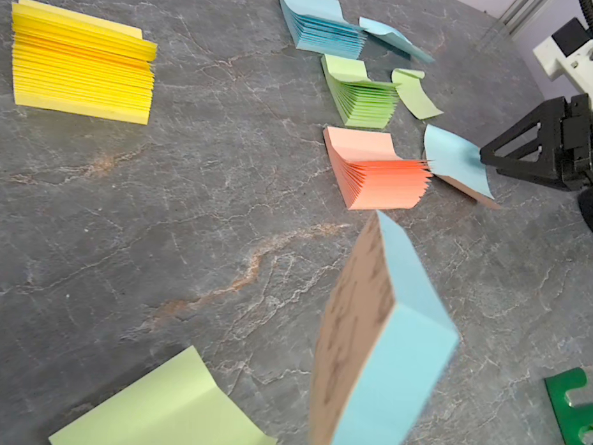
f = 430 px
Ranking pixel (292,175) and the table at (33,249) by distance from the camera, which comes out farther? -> Pixel (292,175) is deeper.
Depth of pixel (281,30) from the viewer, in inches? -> Its depth is about 17 in.
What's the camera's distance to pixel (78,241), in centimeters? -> Approximately 25 cm.
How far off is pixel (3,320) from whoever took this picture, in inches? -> It's about 9 in away.
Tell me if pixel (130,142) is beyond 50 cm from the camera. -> No.
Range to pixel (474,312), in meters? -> About 0.37 m from the camera.
